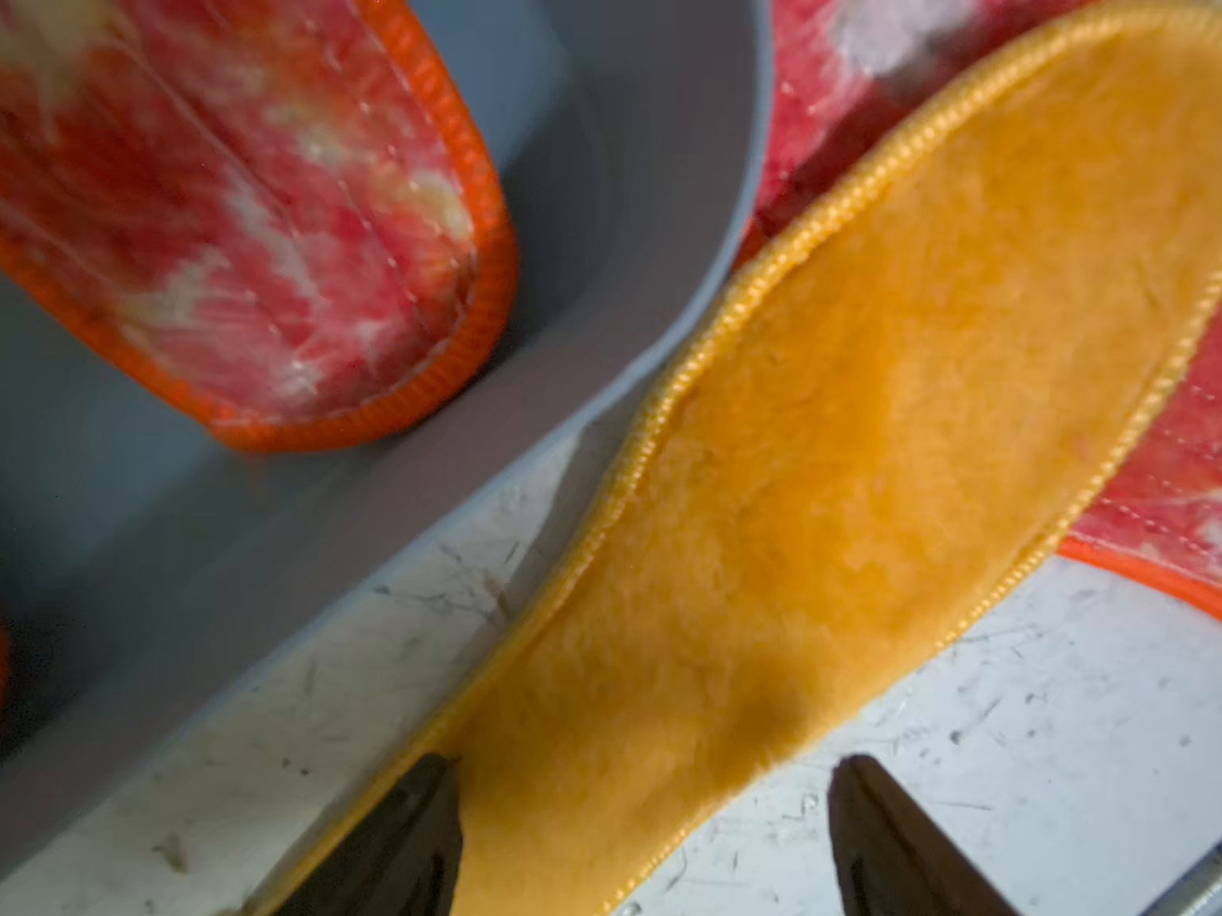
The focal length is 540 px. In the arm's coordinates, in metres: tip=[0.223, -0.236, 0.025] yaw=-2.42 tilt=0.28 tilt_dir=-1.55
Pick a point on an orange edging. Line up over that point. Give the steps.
Orange edging: at (451, 365)
Where the gripper would land: (642, 753)
Gap right in the image ≈ -0.028 m
Gap up in the image ≈ 0.068 m
Image right, in the arm's axes = (cos(yaw), sin(yaw)) = (cos(-2.42), sin(-2.42)) = (-0.751, -0.661)
Image up, in the arm's axes = (-sin(yaw), cos(yaw)) = (0.661, -0.751)
Move = gap right × image right + gap up × image up = -0.028 × (-0.751, -0.661) + 0.068 × (0.661, -0.751) = (0.066, -0.033) m
New position = tip + move = (0.223, -0.236) + (0.066, -0.033) = (0.289, -0.269) m
Length of the move = √(0.066² + (-0.033)²) = 0.074 m
Lined up before moving (within 0.02 m)? 0.074 ≥ 0.02, so no
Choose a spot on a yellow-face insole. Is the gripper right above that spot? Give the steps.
Yellow-face insole: at (931, 368)
Where the gripper would land: (642, 753)
Gap right in the image ≈ 0.047 m
Gap up in the image ≈ 0.067 m
Image right, in the arm's axes = (cos(yaw), sin(yaw)) = (cos(-2.42), sin(-2.42)) = (-0.751, -0.661)
Image up, in the arm's axes = (-sin(yaw), cos(yaw)) = (0.661, -0.751)
Move = gap right × image right + gap up × image up = 0.047 × (-0.751, -0.661) + 0.067 × (0.661, -0.751) = (0.009, -0.081) m
New position = tip + move = (0.223, -0.236) + (0.009, -0.081) = (0.232, -0.317) m
Length of the move = √(0.009² + (-0.081)²) = 0.081 m
Lined up (within 0.02 m)? 0.081 ≥ 0.02, so no
